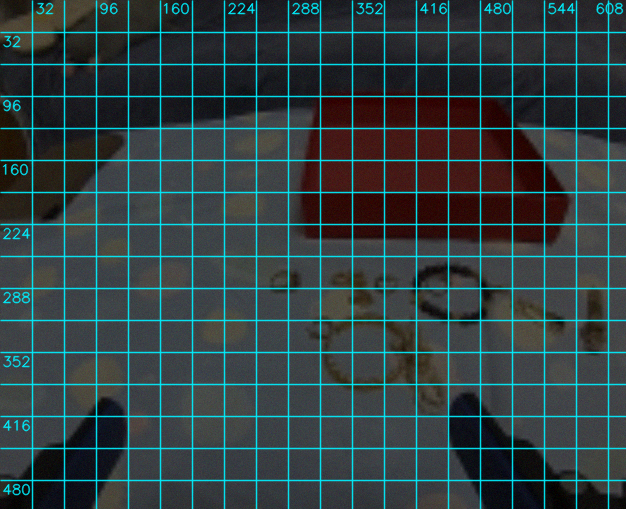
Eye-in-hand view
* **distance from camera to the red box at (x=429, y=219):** 33.0 cm
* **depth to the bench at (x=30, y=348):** 27.8 cm
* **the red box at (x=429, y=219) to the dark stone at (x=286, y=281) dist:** 13.2 cm
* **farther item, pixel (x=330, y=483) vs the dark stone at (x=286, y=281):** the dark stone at (x=286, y=281)
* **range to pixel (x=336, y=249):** 34.3 cm
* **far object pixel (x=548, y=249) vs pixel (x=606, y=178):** pixel (x=606, y=178)
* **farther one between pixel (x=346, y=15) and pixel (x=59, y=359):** pixel (x=346, y=15)
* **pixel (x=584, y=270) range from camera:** 30.8 cm
